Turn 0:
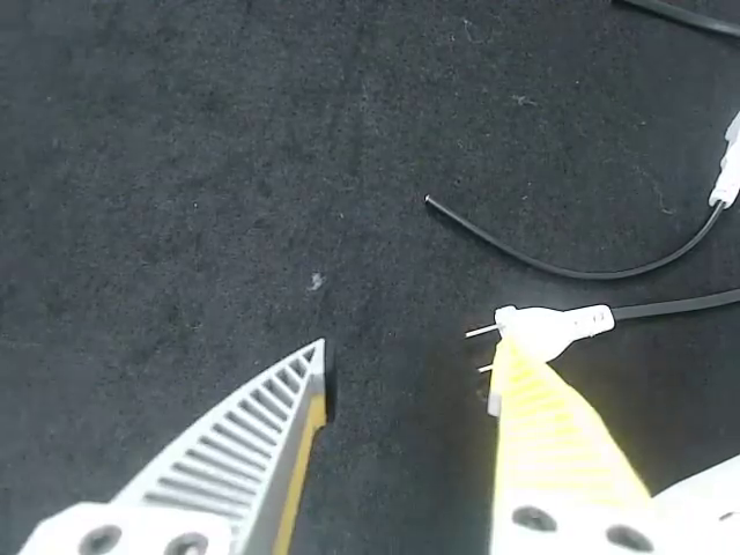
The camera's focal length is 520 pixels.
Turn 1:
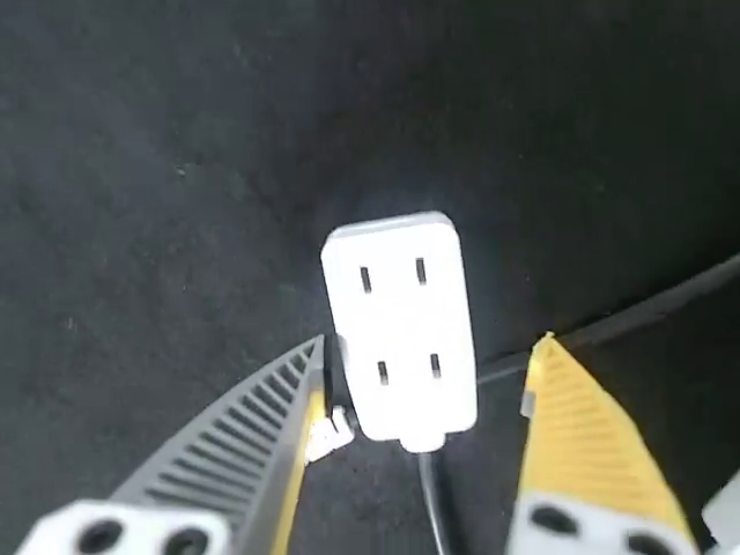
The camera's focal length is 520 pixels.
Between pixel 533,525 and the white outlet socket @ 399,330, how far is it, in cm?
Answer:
5.4 cm.
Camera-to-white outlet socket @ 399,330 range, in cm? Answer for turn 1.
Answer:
11.6 cm.
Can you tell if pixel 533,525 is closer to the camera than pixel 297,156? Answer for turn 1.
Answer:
Yes.
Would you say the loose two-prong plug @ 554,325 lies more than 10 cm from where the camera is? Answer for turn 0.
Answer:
Yes.
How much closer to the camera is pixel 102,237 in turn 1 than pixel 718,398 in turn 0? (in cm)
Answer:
4.8 cm.
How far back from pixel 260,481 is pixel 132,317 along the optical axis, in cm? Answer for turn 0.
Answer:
10.3 cm.
